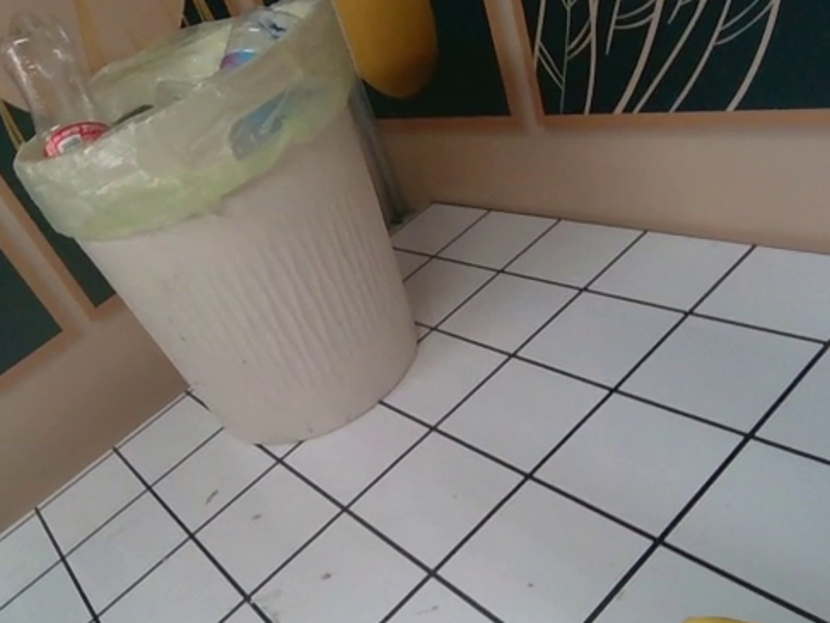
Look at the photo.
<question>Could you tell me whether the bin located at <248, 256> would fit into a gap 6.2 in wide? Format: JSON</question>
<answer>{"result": false}</answer>
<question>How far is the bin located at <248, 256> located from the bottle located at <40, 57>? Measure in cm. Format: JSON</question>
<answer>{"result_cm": 35.0}</answer>
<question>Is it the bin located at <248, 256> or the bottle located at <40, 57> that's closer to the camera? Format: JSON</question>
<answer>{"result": "bin"}</answer>
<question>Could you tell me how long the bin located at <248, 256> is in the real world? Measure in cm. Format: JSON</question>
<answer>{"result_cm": 37.4}</answer>
